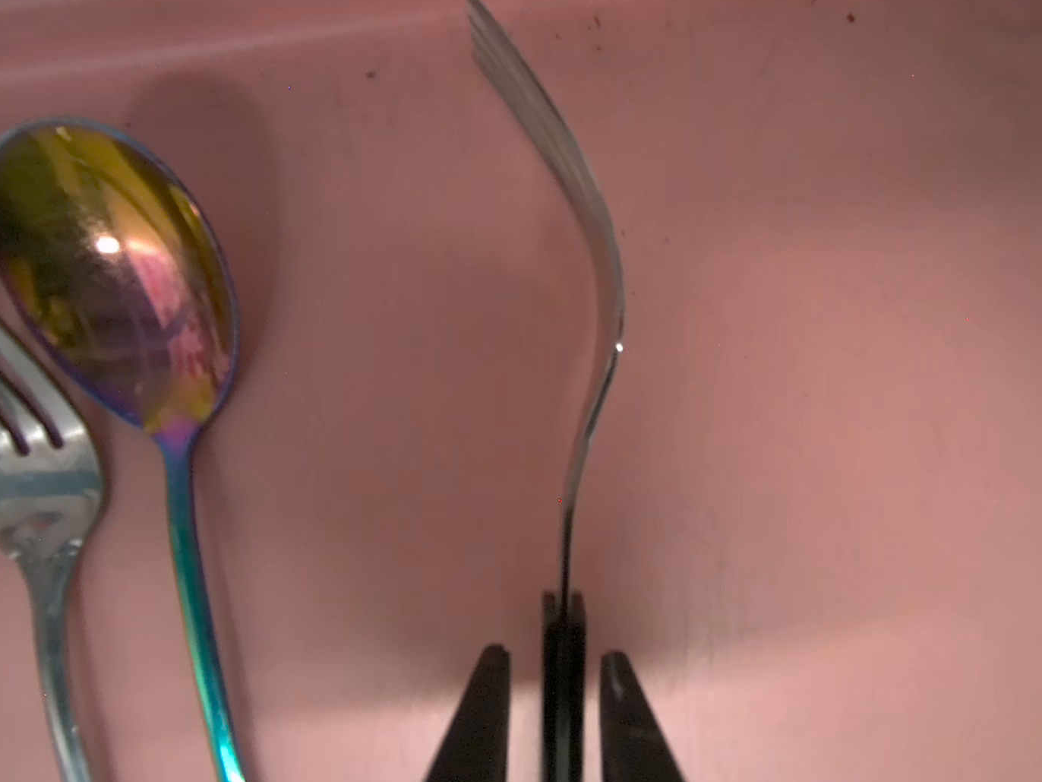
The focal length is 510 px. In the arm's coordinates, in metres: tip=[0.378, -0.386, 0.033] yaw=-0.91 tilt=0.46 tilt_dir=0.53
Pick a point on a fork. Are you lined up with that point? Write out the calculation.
Fork: pixel (607, 245)
Where the gripper would land: (557, 632)
Error right in the image ≈ 0.011 m
Error up in the image ≈ 0.076 m
Image right, in the arm's axes = (cos(yaw), sin(yaw)) = (cos(-0.91), sin(-0.91)) = (0.614, -0.790)
Image up, in the arm's axes = (-sin(yaw), cos(yaw)) = (0.790, 0.614)
Move = error right * image right + error up * image up = 0.011 * (0.614, -0.790) + 0.076 * (0.790, 0.614) = (0.067, 0.038) m
New position = tip + move = (0.378, -0.386) + (0.067, 0.038) = (0.445, -0.348) m
Length of the move = sqrt(0.067^2 + 0.038^2) = 0.077 m
Lined up (within 0.02 m)? 0.077 >= 0.02, so no
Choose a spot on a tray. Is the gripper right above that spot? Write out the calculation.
Tray: pixel (945, 408)
Where the gripper would land: (557, 632)
Error right in the image ≈ 0.085 m
Error up in the image ≈ 0.044 m
Image right, in the arm's axes = (cos(yaw), sin(yaw)) = (cos(-0.91), sin(-0.91)) = (0.614, -0.790)
Image up, in the arm's axes = (-sin(yaw), cos(yaw)) = (0.790, 0.614)
Move = error right * image right + error up * image up = 0.085 * (0.614, -0.790) + 0.044 * (0.790, 0.614) = (0.087, -0.040) m
New position = tip + move = (0.378, -0.386) + (0.087, -0.040) = (0.465, -0.426) m
Length of the move = sqrt(0.087^2 + (-0.040)^2) = 0.096 m
Lined up (within 0.02 m)? 0.096 >= 0.02, so no
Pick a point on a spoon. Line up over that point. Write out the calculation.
Spoon: pixel (107, 273)
Where the gripper would land: (557, 632)
Error right in the image ≈ -0.080 m
Error up in the image ≈ 0.068 m
Image right, in the arm's axes = (cos(yaw), sin(yaw)) = (cos(-0.91), sin(-0.91)) = (0.614, -0.790)
Image up, in the arm's axes = (-sin(yaw), cos(yaw)) = (0.790, 0.614)
Move = error right * image right + error up * image up = -0.080 * (0.614, -0.790) + 0.068 * (0.790, 0.614) = (0.005, 0.105) m
New position = tip + move = (0.378, -0.386) + (0.005, 0.105) = (0.383, -0.281) m
Length of the move = sqrt(0.005^2 + 0.105^2) = 0.105 m
Lined up to begin with (within 0.02 m)? 0.105 >= 0.02, so no
